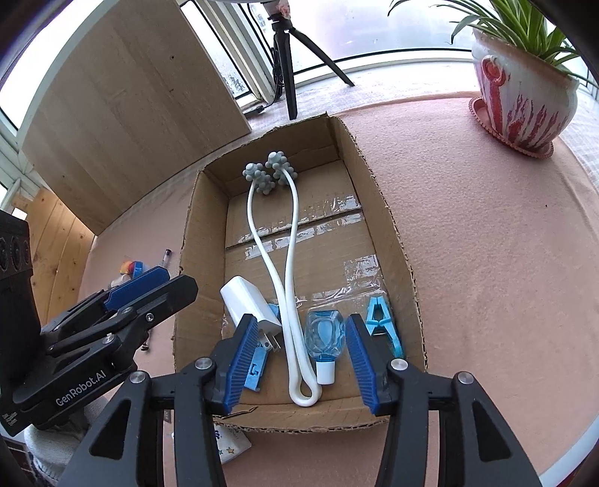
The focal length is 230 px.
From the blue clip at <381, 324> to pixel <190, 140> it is 426 millimeters.
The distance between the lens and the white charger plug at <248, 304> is 163 millimeters.
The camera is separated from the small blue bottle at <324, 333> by 167 millimeters.
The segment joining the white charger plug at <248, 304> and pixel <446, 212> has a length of 196 millimeters.
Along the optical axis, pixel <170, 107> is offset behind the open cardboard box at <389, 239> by 145 millimeters.
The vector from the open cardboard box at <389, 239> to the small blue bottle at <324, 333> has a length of 82 millimeters.
